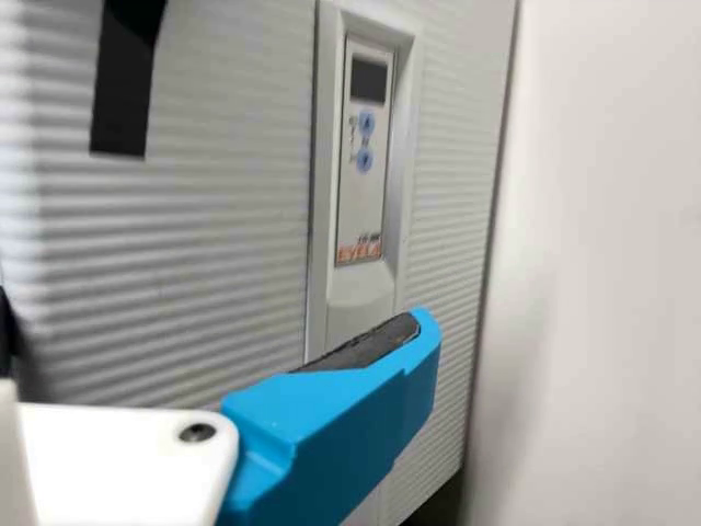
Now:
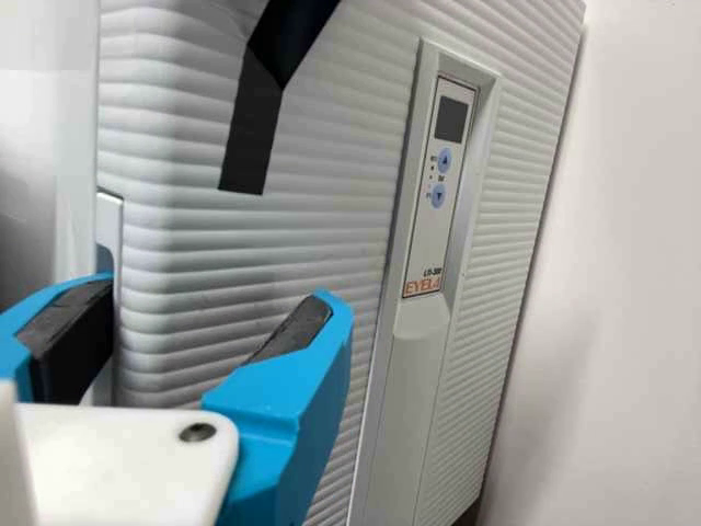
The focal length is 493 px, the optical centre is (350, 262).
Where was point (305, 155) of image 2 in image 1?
[191, 117]
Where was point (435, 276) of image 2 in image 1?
[372, 242]
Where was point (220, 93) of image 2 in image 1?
[78, 55]
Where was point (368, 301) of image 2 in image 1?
[293, 269]
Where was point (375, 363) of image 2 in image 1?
[309, 331]
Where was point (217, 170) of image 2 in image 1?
[85, 133]
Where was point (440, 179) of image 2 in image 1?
[365, 142]
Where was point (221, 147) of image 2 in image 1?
[87, 109]
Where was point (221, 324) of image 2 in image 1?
[116, 295]
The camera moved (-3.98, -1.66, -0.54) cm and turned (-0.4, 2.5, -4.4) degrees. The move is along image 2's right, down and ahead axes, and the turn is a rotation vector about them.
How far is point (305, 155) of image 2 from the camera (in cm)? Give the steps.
Same point in image 1: (191, 117)
Lens distortion: small
Without the rotation = (191, 117) rotated by (0.4, -2.5, 4.4) degrees = (179, 98)
Disparity in x = 179 − 305 = -126 px
Pixels from centre = 179 − 350 = -171 px
Depth = (focal length × move right − pixels from centre × move ahead) ÷ disparity = (493 × (-3.98) − (-171) × (-0.54)) ÷ (-126) = (-1962.14 − 92.34) ÷ (-126) = -2054.48 ÷ (-126) = 16.3 cm
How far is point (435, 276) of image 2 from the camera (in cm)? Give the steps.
Same point in image 1: (372, 242)
Lens distortion: small
Without the rotation = (372, 242) rotated by (0.4, -2.5, 4.4) degrees = (352, 239)
Disparity in x = 352 − 435 = -83 px
Pixels from centre = 352 − 350 = 2 px
Depth = (focal length × move right − pixels from centre × move ahead) ÷ disparity = (493 × (-3.98) − 2 × (-0.54)) ÷ (-83) = (-1962.14 − (-1.08)) ÷ (-83) = -1961.06 ÷ (-83) = 23.6 cm
